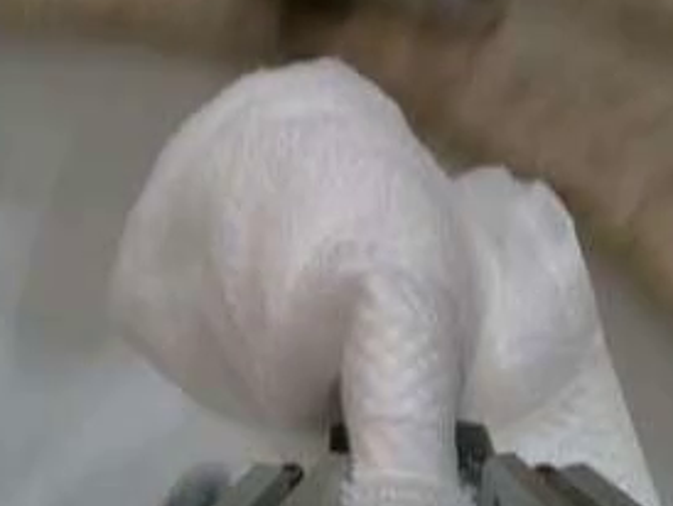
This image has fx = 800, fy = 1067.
which nearer pixel (146,128) or pixel (352,227) ... Pixel (352,227).
nearer of pixel (497,295) and pixel (448,487) ... Pixel (448,487).
the white towel seen at (337,259) camera range ... 19.0 cm.
